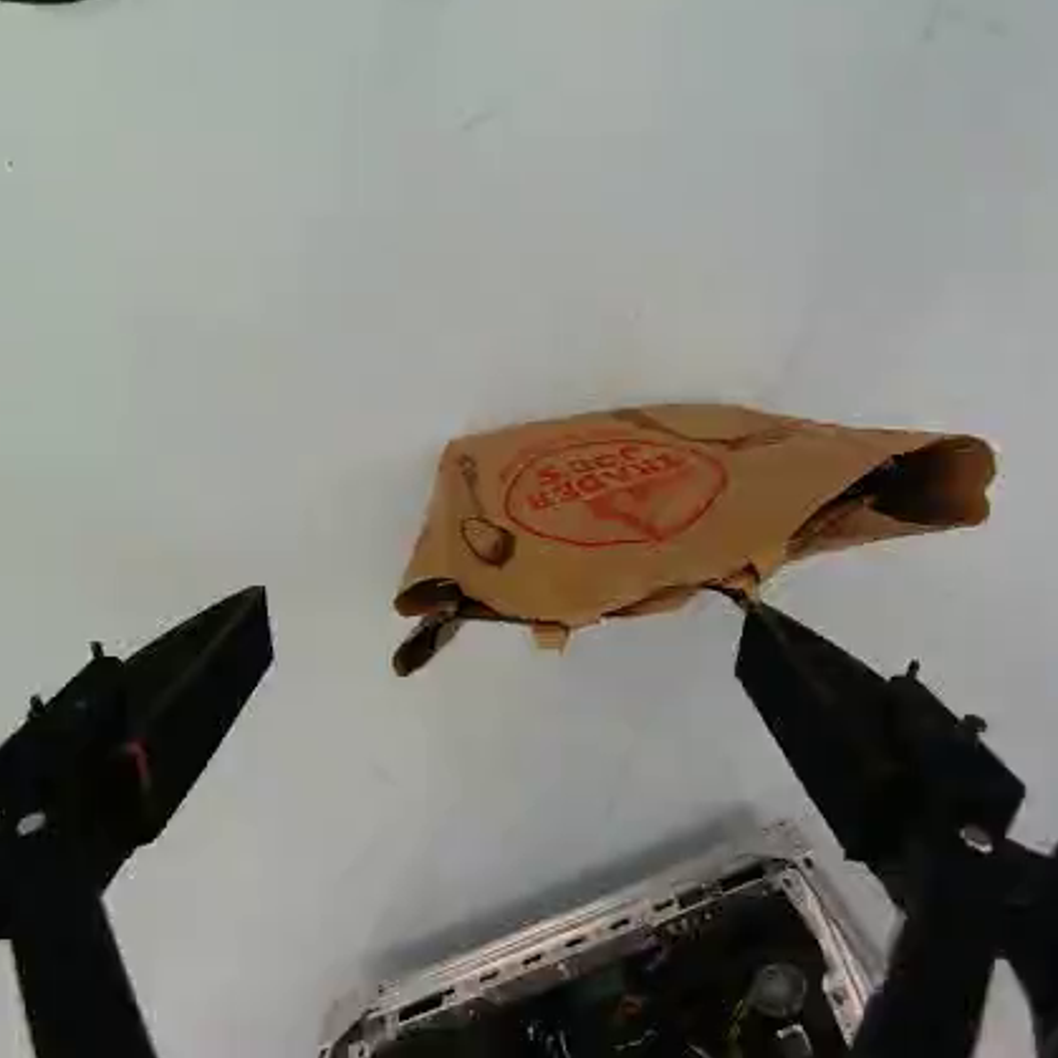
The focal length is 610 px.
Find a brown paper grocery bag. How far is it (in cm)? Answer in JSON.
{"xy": [566, 523], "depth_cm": 46.9}
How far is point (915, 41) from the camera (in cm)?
67.1
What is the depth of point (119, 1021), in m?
0.077
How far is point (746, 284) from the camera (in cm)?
68.2
